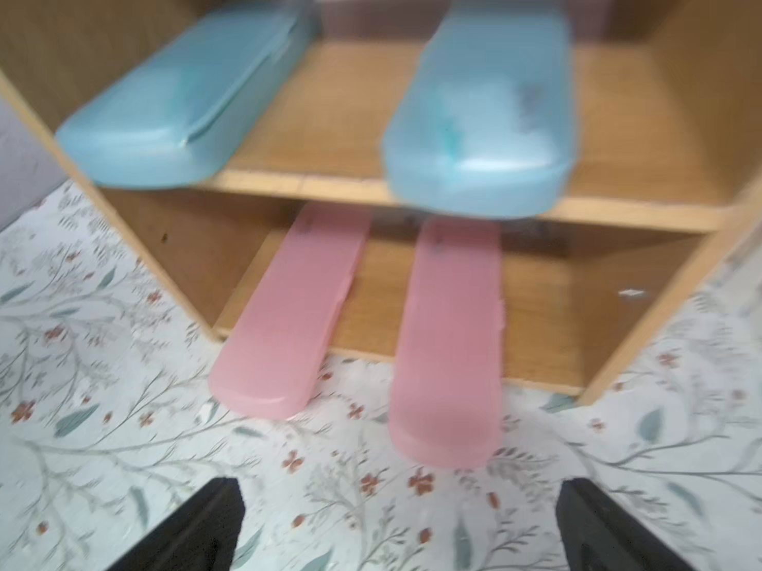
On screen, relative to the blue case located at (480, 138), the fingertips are lower.
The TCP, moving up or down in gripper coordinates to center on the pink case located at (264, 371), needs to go 71mm down.
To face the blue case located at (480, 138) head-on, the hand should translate 30mm right and 82mm up.
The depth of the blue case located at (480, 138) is 132mm.
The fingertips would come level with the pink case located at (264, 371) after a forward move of 150mm.
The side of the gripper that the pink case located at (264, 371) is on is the left.
